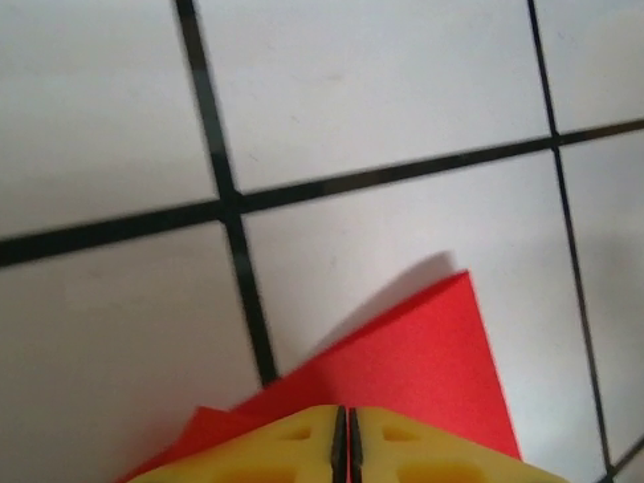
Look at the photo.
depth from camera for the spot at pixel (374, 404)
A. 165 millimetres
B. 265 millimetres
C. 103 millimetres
C
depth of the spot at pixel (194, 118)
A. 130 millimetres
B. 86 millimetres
B
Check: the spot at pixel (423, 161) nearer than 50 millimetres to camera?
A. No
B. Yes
A
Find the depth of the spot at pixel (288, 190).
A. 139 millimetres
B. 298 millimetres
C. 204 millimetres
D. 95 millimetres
D
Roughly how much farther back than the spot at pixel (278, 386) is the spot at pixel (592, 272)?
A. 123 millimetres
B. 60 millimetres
B
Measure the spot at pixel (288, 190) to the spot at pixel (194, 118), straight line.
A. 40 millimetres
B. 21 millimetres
B
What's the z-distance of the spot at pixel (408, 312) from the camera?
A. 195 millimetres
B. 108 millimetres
B
